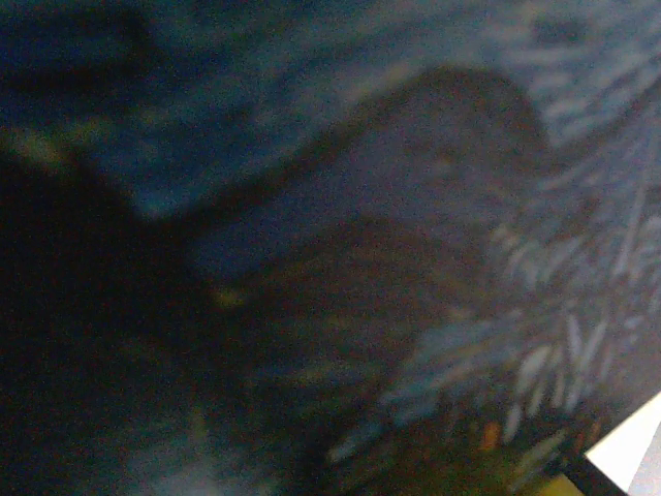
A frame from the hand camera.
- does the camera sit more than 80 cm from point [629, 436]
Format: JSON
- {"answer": false}
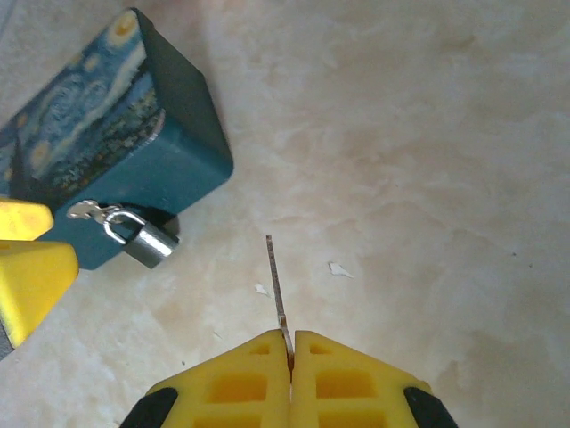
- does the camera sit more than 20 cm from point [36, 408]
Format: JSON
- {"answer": true}
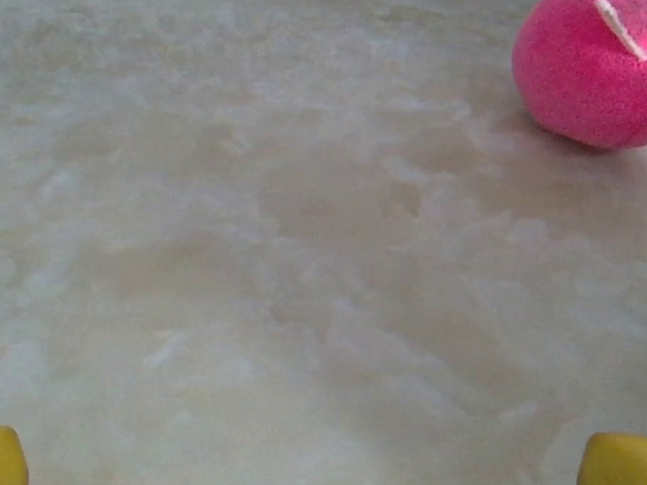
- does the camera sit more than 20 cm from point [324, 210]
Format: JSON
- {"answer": true}
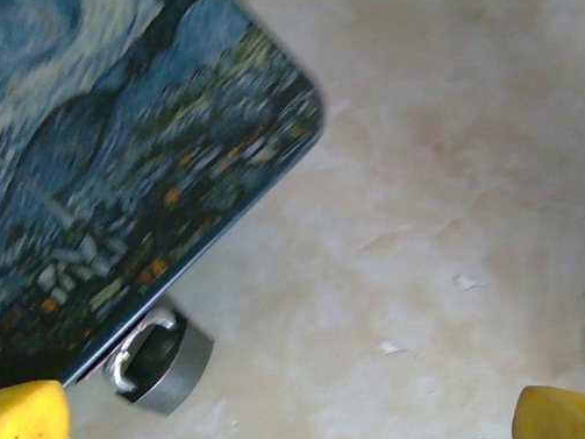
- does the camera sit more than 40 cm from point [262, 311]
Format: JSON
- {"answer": false}
